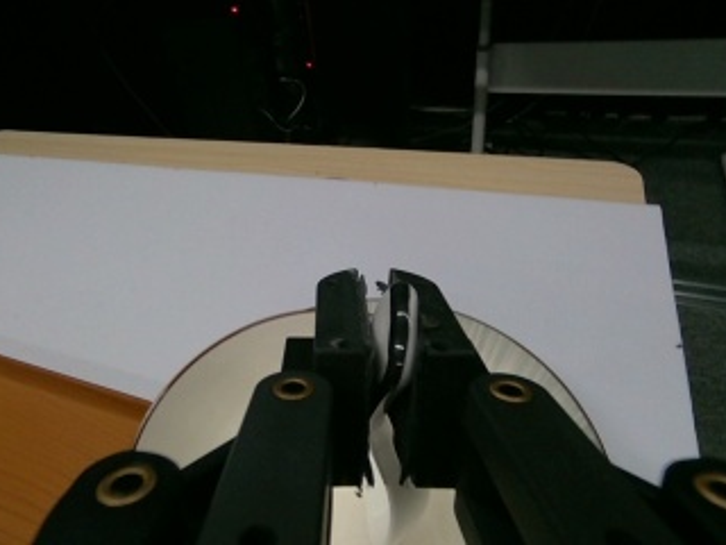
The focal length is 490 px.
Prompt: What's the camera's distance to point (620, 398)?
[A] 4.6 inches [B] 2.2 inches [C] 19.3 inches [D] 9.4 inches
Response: [D] 9.4 inches

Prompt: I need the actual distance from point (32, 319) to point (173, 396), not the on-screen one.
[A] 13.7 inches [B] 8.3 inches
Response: [B] 8.3 inches

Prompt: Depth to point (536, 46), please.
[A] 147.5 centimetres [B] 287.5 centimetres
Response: [A] 147.5 centimetres

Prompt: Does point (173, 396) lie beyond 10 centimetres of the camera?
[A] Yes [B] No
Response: [A] Yes

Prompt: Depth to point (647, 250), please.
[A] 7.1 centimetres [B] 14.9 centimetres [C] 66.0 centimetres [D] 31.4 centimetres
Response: [D] 31.4 centimetres

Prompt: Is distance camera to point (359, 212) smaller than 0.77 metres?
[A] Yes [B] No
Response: [A] Yes

